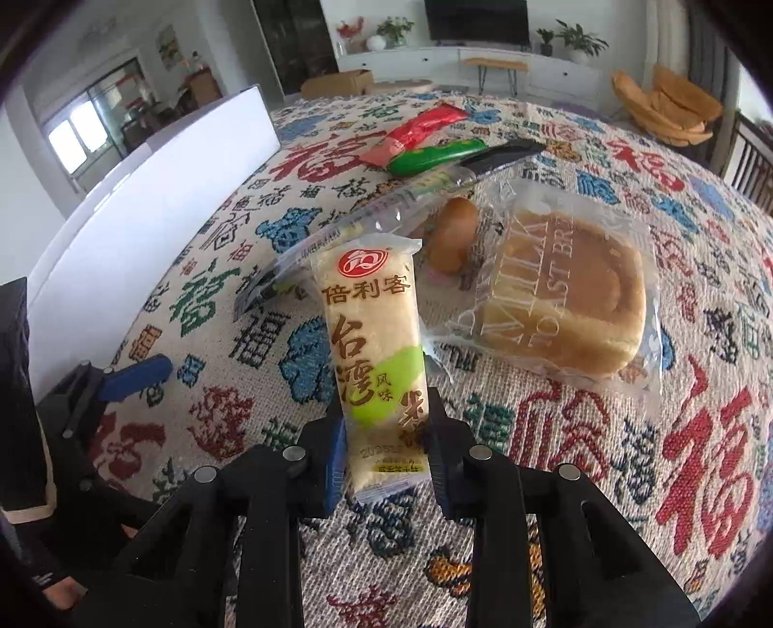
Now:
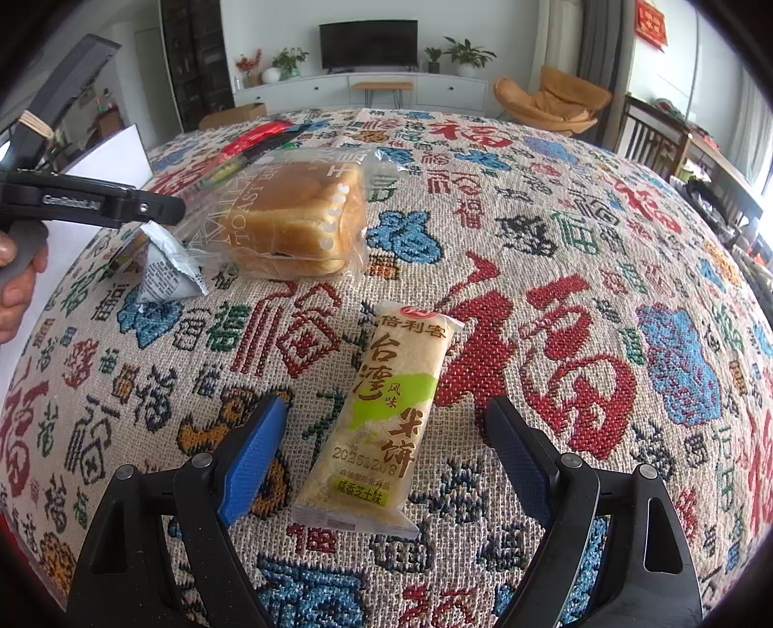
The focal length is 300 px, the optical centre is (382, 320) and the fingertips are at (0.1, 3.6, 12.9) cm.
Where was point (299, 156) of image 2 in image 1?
[577, 216]
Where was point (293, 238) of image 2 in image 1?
[599, 355]
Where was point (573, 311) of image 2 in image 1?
[740, 430]
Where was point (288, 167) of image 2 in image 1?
[581, 237]
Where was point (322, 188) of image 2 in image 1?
[626, 289]
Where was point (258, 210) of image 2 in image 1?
[569, 313]
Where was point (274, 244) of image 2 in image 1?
[568, 352]
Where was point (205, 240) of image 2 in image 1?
[479, 329]
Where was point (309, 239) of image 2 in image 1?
[616, 364]
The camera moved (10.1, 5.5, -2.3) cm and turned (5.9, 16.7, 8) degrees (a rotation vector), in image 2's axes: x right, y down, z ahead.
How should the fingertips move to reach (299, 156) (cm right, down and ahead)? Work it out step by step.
Same point in image 1: (577, 216)
Lens distortion: too large to triangulate
Depth by eye: about 16.1 cm
Right of the camera: about -5.2 cm
Down from the camera: about -10.2 cm
From the fingertips = (right, down, depth) - fingertips = (-5.2, -10.2, 16.1) - (0.1, 3.6, 12.9) = (-5.3, -13.8, 3.2) cm
Is that point where the fingertips would close? no
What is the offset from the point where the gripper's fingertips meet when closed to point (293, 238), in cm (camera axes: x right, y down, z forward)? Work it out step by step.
Same point in image 1: (599, 355)
Lens distortion: too large to triangulate
Depth by eye: about 13.6 cm
Right of the camera: about -4.3 cm
Down from the camera: about -3.9 cm
From the fingertips = (right, down, depth) - fingertips = (-4.3, -3.9, 13.6) - (0.1, 3.6, 12.9) = (-4.4, -7.5, 0.7) cm
Is that point where the fingertips would close? no
